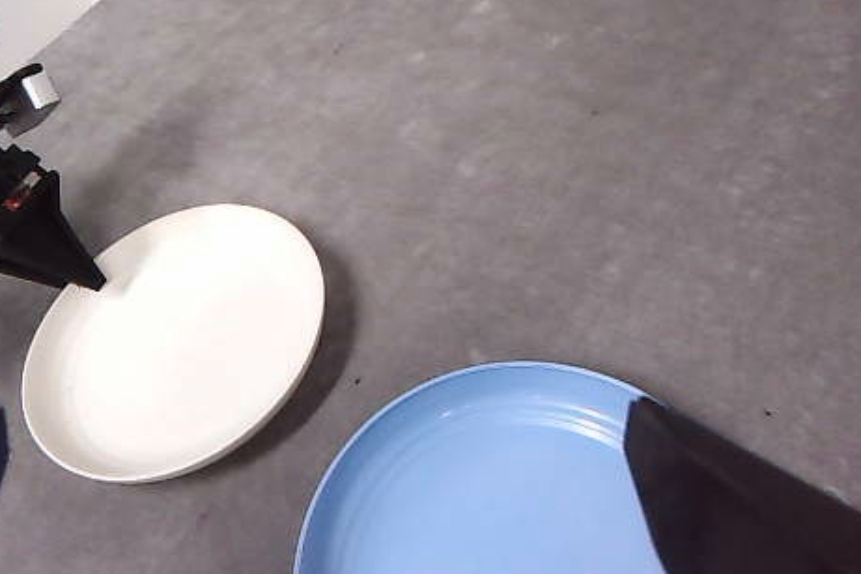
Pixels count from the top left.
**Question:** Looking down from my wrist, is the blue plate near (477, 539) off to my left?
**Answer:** nope

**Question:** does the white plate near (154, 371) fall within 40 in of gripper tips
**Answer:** yep

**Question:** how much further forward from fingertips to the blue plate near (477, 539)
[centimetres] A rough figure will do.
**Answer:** 21 cm

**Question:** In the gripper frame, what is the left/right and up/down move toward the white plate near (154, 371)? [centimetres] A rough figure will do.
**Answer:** left: 10 cm / down: 20 cm

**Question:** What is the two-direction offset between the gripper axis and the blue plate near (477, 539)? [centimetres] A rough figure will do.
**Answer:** right: 7 cm / down: 20 cm

